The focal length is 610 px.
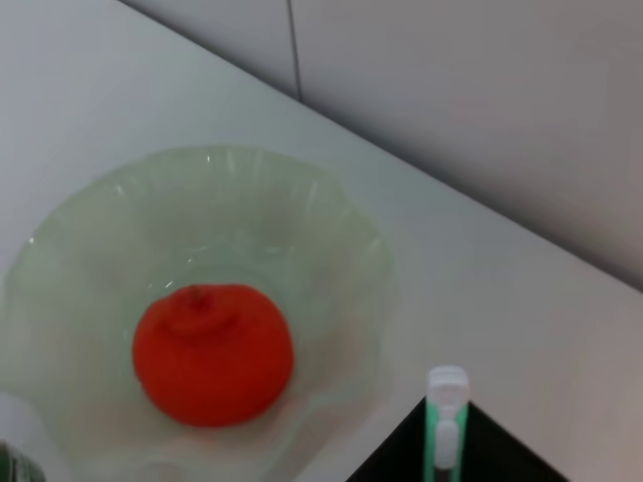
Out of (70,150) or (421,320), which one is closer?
(421,320)

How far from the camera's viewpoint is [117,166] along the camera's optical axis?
48.1 cm

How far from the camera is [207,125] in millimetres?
502

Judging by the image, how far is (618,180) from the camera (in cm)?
36.2

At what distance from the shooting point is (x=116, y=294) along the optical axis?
0.386m

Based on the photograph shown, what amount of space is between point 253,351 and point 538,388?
165 mm

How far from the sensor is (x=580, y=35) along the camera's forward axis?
31.2 cm

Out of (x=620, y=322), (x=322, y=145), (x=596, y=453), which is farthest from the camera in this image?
(x=322, y=145)

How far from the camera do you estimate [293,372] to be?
36.2 centimetres

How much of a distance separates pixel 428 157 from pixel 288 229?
0.440 ft

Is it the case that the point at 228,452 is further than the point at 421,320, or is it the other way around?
the point at 421,320

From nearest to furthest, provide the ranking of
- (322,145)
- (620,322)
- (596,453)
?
(596,453)
(620,322)
(322,145)

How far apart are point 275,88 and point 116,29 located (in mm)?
177

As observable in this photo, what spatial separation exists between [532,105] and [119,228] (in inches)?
10.48

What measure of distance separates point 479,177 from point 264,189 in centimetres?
15.8

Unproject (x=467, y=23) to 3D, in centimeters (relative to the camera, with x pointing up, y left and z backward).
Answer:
(12.7, -8.1, -35.4)

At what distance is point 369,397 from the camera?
1.155ft

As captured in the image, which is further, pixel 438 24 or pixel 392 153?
pixel 392 153

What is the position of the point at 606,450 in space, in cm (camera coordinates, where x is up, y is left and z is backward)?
(-11.2, -14.9, -32.9)

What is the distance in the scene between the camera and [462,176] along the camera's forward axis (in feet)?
1.495

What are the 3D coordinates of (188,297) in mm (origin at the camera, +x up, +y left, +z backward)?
(-29, 72, -316)

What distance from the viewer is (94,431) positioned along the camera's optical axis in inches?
13.67

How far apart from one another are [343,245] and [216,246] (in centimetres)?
8.5
